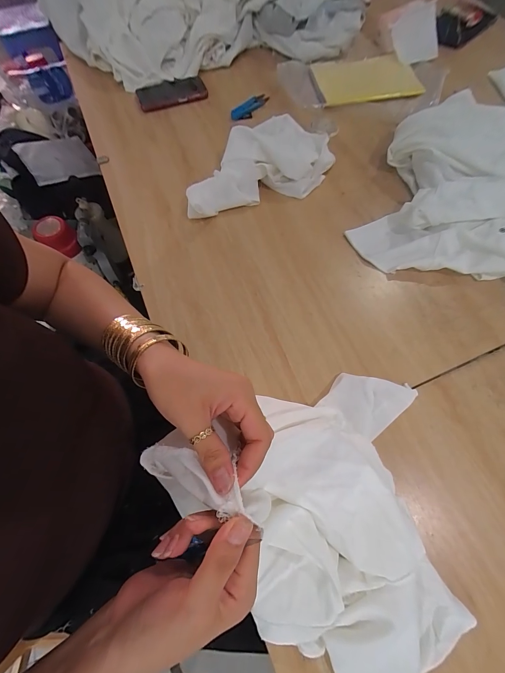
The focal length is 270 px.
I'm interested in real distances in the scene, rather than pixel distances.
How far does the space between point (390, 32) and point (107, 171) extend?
0.754 metres

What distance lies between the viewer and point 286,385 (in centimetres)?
41.4

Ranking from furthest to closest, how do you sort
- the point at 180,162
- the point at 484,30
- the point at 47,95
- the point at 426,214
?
the point at 47,95 > the point at 484,30 > the point at 180,162 > the point at 426,214

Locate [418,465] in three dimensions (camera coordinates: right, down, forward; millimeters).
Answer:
(232, 181, 351)

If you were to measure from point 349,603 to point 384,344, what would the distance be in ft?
1.122

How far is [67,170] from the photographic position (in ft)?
2.990

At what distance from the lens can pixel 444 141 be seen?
1.689 ft

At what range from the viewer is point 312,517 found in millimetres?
274

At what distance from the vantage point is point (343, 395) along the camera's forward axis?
0.387 metres

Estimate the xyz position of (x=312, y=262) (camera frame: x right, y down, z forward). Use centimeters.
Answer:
(11.5, -13.3, 51.0)

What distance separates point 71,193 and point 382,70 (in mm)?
924

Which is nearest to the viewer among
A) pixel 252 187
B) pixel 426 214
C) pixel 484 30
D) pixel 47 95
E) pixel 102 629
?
pixel 102 629

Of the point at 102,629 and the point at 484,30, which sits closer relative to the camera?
the point at 102,629

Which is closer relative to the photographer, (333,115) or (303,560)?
(303,560)

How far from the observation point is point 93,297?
31.1 cm

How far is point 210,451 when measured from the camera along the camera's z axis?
0.605 ft

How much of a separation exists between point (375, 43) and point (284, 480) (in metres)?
1.035

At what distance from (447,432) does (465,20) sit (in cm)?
105.0

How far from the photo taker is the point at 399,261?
48.1 centimetres

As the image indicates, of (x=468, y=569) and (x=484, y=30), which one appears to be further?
(x=484, y=30)

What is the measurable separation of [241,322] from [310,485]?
0.889 feet

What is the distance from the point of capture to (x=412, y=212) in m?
0.475

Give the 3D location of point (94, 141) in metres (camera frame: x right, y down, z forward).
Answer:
(-0.357, -0.442, 0.695)
